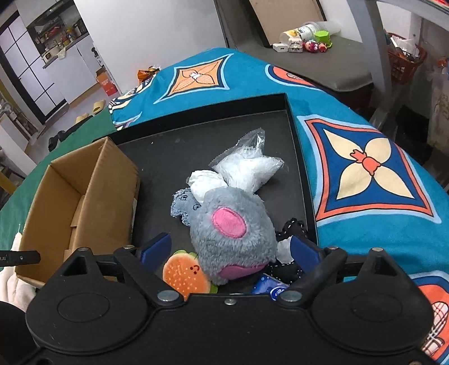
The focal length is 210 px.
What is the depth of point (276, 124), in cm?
30.9
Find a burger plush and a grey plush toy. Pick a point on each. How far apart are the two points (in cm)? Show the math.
Burger plush: at (186, 273), depth ~ 18.9 cm
Grey plush toy: at (233, 233), depth ~ 14.4 cm
Offset in the image plane ~ 7.0 cm
Depth offset = 18.9 - 14.4 = 4.5 cm
Distance = sqrt(offset in the image plane**2 + depth offset**2) = sqrt(7.0**2 + 4.5**2) = 8.3 cm
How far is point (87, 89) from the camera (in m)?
2.002
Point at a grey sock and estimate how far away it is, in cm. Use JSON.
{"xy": [182, 208], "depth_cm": 24.5}
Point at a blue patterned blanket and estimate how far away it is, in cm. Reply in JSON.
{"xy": [364, 168], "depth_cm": 23.3}
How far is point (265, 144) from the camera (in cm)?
29.4
